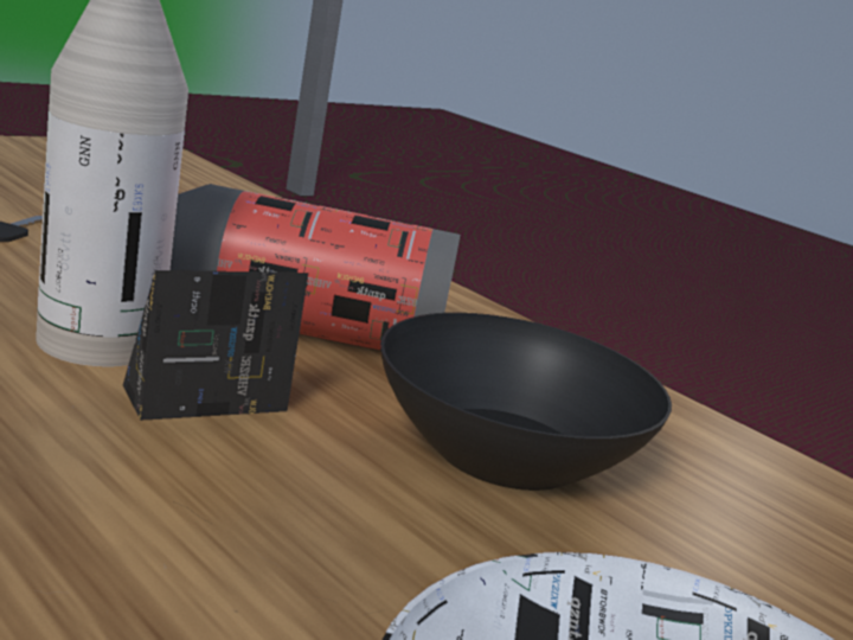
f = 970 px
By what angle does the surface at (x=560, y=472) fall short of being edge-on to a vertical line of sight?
39°
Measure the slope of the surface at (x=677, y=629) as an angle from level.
28°
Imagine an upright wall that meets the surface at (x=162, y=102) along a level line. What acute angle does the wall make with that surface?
0°
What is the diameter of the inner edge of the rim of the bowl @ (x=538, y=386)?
0.128 m
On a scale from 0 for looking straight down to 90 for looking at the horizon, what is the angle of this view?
71°
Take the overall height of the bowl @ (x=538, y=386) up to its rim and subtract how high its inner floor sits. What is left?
0.039 m
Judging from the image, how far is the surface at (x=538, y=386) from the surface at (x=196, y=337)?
0.173 m
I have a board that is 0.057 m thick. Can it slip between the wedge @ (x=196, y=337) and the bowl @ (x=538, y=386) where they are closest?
no
